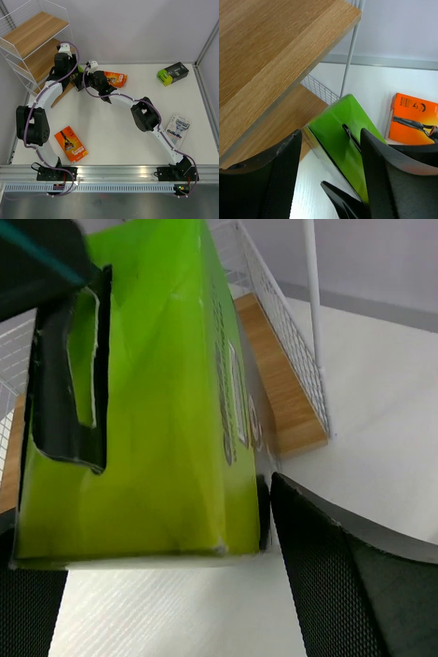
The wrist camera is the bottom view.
- What distance along the pointing axis separates the jaws from the bottom board seen at (293, 405) in meters? Just the number.
= 0.114
- lateral delta fingertips to the bottom board seen at (293, 405)
Report lengths in meters.
= 0.089 to the right
